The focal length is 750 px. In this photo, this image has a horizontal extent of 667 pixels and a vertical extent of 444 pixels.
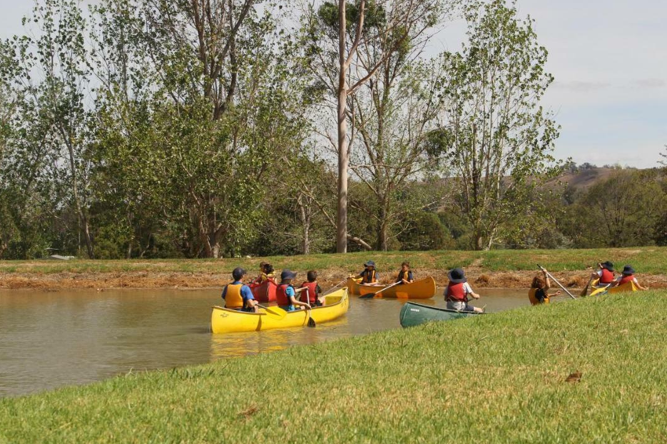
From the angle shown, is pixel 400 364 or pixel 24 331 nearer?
pixel 400 364

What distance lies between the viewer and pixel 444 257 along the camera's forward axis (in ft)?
104

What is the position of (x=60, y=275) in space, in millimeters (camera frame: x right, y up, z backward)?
(-10732, -2102, -29787)

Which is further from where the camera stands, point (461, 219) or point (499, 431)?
point (461, 219)

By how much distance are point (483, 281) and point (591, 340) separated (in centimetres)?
1813

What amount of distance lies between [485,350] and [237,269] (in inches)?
379

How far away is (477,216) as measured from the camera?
38.4 meters

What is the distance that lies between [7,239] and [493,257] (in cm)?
3208

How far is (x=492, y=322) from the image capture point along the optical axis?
12.9 meters

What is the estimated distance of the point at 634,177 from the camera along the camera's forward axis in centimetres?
7932

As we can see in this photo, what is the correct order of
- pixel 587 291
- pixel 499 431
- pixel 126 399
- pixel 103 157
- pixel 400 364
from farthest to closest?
pixel 103 157 > pixel 587 291 > pixel 400 364 > pixel 126 399 > pixel 499 431

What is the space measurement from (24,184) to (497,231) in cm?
2760

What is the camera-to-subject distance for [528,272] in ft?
94.7

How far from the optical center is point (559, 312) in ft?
45.6

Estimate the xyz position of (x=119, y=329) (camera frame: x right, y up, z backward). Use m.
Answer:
(-5.07, -2.55, -17.92)

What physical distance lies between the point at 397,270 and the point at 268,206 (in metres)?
17.1

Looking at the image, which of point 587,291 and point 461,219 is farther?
point 461,219

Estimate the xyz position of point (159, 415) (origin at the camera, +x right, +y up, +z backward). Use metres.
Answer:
(-1.62, -1.80, -7.05)

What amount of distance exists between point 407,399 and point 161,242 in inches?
1811

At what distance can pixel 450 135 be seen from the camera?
128 feet

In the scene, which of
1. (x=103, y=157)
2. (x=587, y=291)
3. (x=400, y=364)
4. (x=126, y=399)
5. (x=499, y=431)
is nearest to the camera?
(x=499, y=431)

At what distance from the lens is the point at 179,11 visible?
37580 mm

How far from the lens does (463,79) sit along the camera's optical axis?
38035mm
